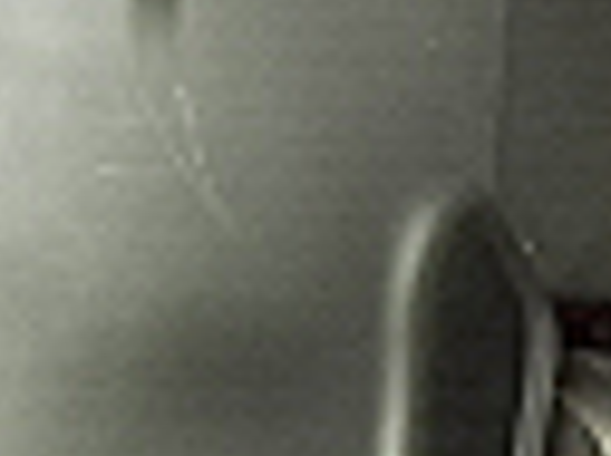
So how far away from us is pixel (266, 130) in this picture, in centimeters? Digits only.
30.4
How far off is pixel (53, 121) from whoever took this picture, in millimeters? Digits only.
282
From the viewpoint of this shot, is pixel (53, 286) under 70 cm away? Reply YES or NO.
YES.
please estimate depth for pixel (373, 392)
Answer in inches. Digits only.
12.0
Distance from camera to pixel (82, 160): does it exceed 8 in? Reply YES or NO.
YES.
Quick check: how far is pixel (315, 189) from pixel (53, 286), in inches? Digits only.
3.7
